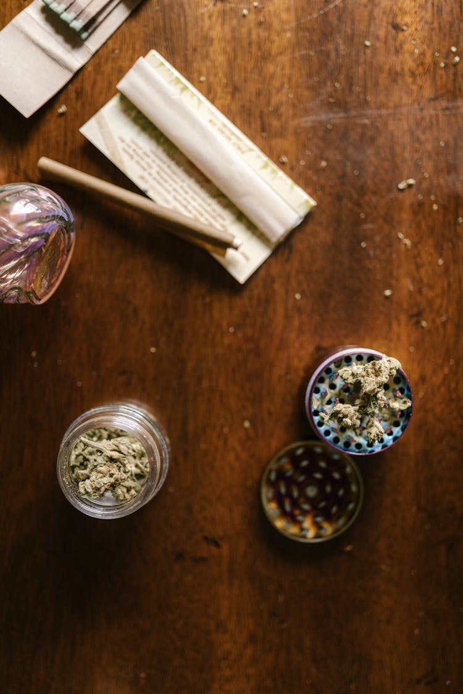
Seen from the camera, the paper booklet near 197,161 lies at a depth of 36 centimeters.
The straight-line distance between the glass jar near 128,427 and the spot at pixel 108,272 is 8 centimeters.
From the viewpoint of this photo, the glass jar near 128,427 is 35 centimeters away.
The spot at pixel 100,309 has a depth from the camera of 37 centimeters.
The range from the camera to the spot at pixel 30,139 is 37 centimeters.
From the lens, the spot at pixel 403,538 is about 39 centimeters away.
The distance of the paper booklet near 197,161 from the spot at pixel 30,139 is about 8 centimeters.
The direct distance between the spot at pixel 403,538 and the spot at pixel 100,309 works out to 20 centimeters.
